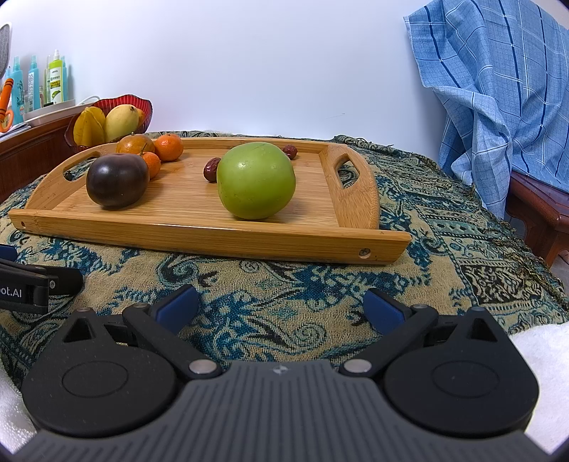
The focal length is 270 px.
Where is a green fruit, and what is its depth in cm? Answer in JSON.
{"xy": [255, 173], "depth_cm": 17.6}
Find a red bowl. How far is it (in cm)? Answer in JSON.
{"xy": [147, 103], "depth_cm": 52.0}
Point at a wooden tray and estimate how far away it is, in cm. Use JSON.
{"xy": [170, 222], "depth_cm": 16.8}
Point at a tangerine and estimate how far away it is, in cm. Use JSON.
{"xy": [169, 145], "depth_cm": 31.8}
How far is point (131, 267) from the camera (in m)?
0.17
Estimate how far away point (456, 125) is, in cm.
55.2
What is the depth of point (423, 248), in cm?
20.2
